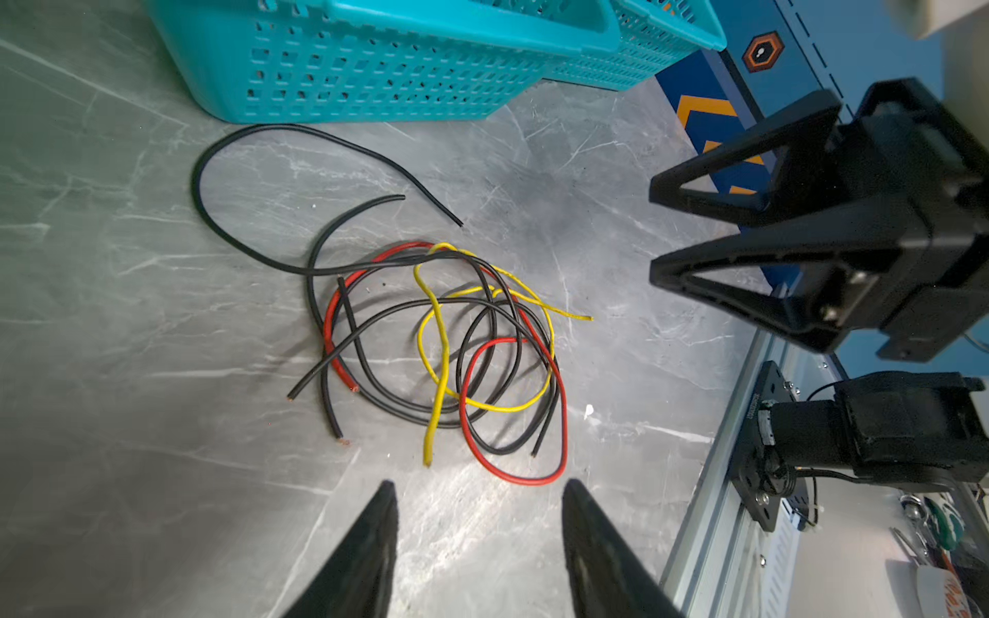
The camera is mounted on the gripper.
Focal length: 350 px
Prompt: What's the depth of the teal basket @ column 331, row 61 in this frame in centimetres? A rough figure will do. Don't use digits.
Response: Fifteen centimetres.

Prompt: hmm, the teal basket @ column 331, row 61... left of my hand or right?
Response: Left.

